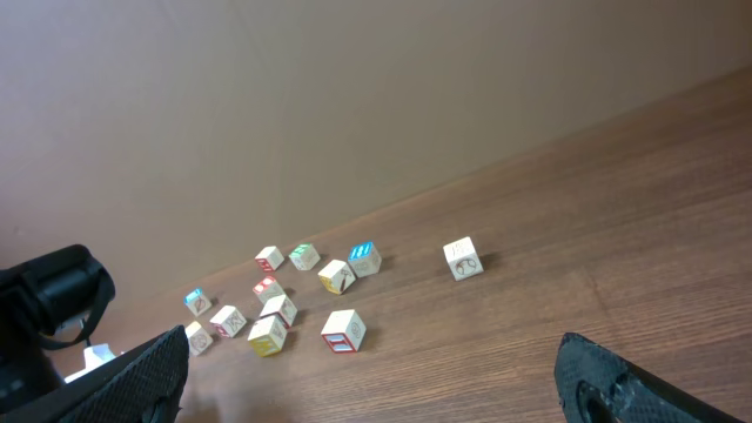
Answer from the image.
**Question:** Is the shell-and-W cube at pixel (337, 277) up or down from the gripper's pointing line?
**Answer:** down

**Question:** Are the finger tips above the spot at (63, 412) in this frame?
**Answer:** yes

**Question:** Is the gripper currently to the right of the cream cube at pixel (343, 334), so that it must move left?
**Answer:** yes

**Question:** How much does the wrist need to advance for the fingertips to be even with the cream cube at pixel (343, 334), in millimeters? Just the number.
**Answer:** 211

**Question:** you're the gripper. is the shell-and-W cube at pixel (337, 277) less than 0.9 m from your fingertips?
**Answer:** yes

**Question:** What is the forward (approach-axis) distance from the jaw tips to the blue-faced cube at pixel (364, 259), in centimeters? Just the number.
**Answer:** 33

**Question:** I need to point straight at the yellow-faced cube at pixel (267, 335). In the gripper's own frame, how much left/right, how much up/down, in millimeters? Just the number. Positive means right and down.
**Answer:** [-119, 231]

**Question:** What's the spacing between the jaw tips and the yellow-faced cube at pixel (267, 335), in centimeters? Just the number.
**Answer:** 36

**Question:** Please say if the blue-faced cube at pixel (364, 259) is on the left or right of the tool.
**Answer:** left

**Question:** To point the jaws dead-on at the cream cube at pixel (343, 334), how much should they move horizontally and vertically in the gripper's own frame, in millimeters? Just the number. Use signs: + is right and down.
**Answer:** [-29, 188]

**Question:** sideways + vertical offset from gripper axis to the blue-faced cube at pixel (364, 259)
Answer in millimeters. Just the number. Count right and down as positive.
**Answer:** [-12, 180]

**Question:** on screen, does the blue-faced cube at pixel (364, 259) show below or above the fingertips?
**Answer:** above

